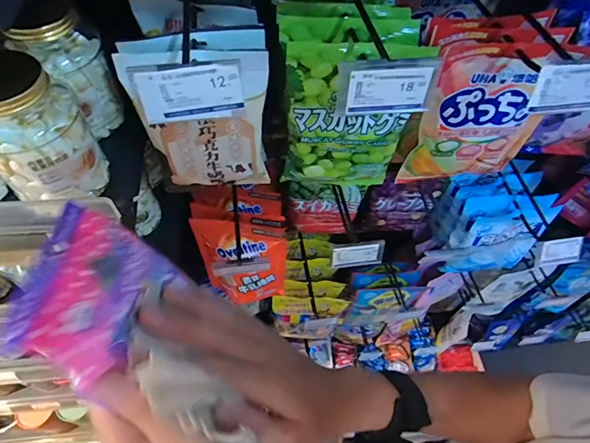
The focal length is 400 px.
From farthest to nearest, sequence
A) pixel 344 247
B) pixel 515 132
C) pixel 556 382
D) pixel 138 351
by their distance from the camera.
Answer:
1. pixel 344 247
2. pixel 515 132
3. pixel 556 382
4. pixel 138 351

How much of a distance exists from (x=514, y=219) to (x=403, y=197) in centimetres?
19.3

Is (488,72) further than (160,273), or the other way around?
(488,72)

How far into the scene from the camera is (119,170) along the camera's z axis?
1.385 feet

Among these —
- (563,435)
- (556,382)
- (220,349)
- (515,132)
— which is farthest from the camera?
(515,132)

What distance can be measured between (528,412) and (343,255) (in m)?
0.271

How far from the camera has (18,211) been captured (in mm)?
368

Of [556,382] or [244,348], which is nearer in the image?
[244,348]

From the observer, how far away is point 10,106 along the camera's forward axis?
301mm

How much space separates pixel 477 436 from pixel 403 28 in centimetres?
42.0

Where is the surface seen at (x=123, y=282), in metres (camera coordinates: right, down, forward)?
(-0.113, 0.040, 0.262)

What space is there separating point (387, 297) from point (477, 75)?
596 mm

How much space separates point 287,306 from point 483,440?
52.6 cm

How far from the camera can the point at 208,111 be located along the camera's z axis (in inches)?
12.38

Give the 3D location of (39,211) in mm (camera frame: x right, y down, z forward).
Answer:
(-235, -9, 368)

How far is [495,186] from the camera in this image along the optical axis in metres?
0.716

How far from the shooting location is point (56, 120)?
0.325 m

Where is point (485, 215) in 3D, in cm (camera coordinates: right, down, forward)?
(33.9, -1.1, 71.2)

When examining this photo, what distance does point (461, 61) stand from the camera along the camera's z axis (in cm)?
40.6

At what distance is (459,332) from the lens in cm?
122.8

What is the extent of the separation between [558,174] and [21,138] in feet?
3.528

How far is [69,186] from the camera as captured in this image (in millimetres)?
354

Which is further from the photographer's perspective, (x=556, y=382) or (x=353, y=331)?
(x=353, y=331)
